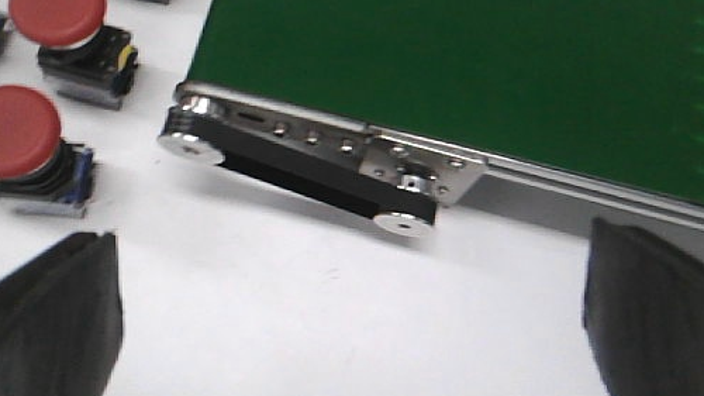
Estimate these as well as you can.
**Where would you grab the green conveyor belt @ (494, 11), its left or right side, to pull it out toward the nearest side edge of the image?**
right

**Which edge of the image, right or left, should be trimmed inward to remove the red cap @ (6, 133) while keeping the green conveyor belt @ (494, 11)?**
left

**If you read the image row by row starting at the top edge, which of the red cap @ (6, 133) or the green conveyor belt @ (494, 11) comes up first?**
the green conveyor belt

